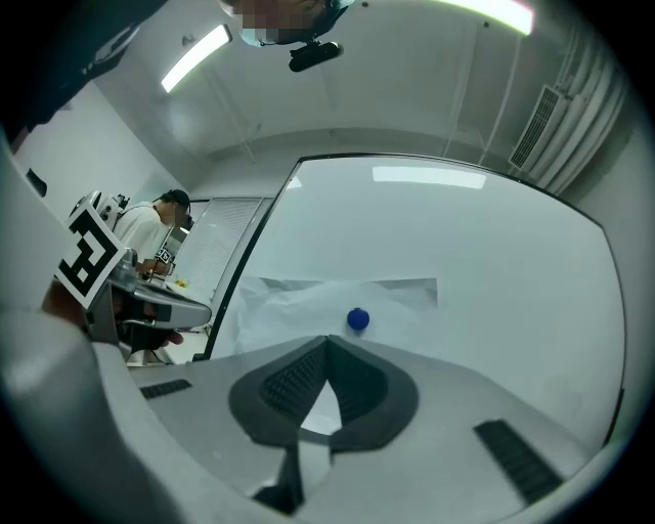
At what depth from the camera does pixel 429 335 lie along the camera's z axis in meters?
0.167

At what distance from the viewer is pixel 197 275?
57.59 inches

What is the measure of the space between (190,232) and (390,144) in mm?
3080

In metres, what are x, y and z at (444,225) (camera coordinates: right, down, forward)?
(0.201, -0.059, 0.223)

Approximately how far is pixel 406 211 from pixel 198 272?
6.727ft

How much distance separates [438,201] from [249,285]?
0.389m

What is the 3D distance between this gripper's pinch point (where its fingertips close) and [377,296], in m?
0.126

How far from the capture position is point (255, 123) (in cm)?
170.8

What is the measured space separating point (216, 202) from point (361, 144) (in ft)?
7.526

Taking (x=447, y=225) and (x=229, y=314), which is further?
(x=229, y=314)

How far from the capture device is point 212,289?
1342 mm

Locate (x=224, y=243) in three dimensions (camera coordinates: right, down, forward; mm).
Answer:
(-1161, -196, 1569)

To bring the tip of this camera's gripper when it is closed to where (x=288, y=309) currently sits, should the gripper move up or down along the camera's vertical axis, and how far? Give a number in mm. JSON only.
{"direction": "down", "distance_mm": 23}

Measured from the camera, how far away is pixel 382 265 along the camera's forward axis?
0.223 meters

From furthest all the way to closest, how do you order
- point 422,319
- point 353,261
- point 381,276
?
point 353,261
point 381,276
point 422,319

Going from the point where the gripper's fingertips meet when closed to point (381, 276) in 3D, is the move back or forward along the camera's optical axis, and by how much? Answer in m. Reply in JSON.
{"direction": "forward", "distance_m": 0.110}

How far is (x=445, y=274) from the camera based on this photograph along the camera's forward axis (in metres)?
0.193

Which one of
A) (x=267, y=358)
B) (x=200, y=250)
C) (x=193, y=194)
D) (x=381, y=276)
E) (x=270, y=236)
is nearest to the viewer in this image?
(x=267, y=358)

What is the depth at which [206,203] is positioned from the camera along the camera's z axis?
2.070 metres

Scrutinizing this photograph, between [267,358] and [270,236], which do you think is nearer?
[267,358]

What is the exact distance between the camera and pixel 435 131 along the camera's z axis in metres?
1.234

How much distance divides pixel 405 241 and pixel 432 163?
24.6 cm

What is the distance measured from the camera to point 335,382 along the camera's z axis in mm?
92

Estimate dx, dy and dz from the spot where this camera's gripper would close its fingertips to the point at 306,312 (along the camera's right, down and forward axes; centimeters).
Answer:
(-2.3, 2.4, 11.3)

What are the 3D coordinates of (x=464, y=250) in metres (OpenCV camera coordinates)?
(0.218, -0.016, 0.198)

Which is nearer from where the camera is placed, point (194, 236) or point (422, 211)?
point (422, 211)

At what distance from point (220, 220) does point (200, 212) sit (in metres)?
0.718
